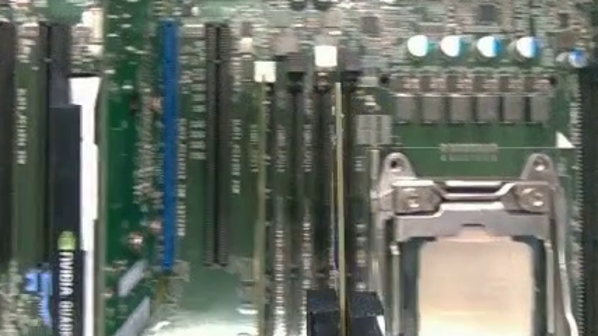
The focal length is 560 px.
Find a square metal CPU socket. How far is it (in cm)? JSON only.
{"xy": [469, 279], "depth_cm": 20.5}
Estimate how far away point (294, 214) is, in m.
0.210
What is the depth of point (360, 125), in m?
0.212
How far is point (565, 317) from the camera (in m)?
0.210
